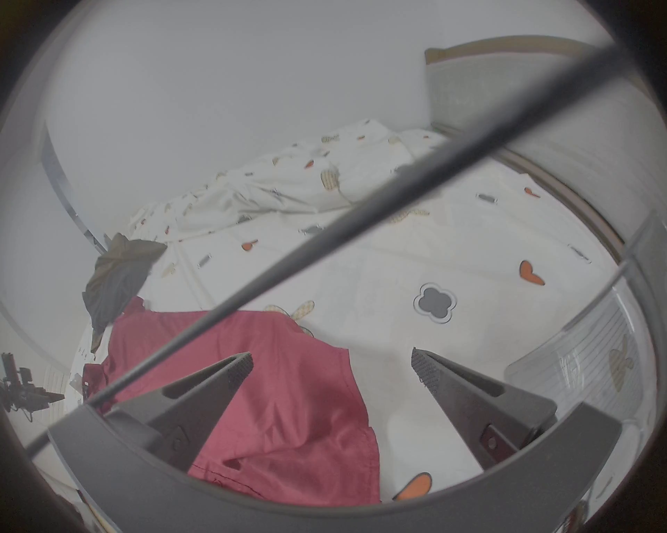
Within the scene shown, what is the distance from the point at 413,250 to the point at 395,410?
190mm

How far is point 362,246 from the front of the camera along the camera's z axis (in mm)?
263

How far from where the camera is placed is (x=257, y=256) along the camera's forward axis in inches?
12.35

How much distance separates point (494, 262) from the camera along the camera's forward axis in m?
0.183

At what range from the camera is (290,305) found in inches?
8.89

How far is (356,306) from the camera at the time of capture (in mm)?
201

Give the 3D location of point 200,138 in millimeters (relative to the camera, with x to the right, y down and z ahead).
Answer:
(-687, -665, 675)

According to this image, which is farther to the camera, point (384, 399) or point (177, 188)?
point (177, 188)

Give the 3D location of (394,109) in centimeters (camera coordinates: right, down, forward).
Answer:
(29.4, -74.8, 65.9)

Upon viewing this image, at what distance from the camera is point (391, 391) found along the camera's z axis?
13.3 cm

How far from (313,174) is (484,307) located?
14.38 inches

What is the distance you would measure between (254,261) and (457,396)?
0.324 m

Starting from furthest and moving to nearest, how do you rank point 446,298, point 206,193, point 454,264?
point 206,193
point 454,264
point 446,298

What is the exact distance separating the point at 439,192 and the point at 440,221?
100 mm

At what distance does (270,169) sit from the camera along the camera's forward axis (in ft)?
1.884

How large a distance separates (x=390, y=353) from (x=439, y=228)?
0.645 feet

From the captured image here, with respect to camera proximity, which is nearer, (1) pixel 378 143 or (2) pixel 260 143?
(1) pixel 378 143

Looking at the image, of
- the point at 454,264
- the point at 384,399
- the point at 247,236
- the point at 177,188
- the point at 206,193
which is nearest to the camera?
the point at 384,399

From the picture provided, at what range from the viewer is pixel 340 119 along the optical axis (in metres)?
0.691

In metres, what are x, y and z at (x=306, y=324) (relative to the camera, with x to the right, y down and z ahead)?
(-0.031, 0.068, 0.201)

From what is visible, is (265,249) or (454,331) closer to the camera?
(454,331)

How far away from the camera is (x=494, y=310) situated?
0.486 feet

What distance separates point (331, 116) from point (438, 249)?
0.820 m
